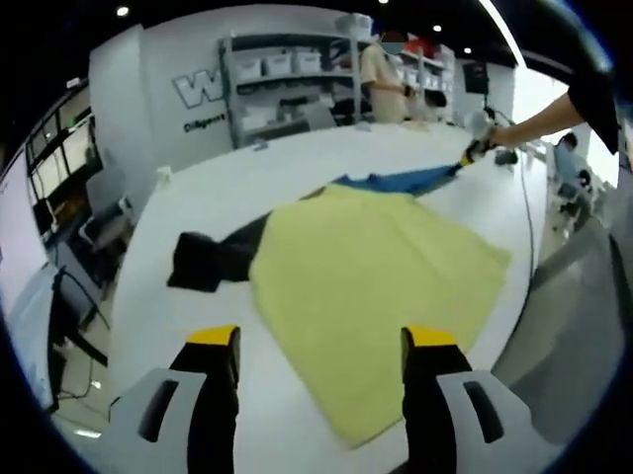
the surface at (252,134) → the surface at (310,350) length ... 224.3 cm
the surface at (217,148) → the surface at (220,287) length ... 259.8 cm
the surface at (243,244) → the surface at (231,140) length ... 256.7 cm
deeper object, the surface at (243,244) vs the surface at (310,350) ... the surface at (243,244)
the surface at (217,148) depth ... 225.9 cm
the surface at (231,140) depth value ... 231.9 cm
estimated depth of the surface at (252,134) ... 195.1 cm
